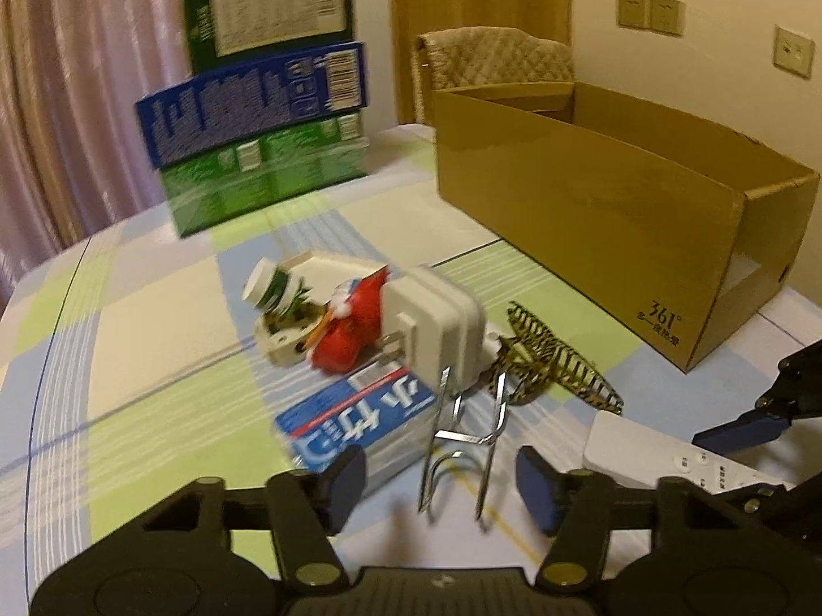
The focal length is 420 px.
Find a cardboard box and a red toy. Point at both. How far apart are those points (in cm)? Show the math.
Cardboard box: pixel (664, 212), depth ≈ 21.7 cm
Red toy: pixel (350, 327), depth ≈ 25.6 cm
Difference across the image ≈ 20.1 cm
Depth difference = 25.6 - 21.7 = 3.9 cm
Distance = √(difference across the image² + depth difference²) = √(20.1² + 3.9²) = 20.5 cm
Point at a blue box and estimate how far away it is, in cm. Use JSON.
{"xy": [218, 108], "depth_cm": 36.8}
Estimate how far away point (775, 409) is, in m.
0.158
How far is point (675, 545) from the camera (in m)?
0.062
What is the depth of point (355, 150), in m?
0.497
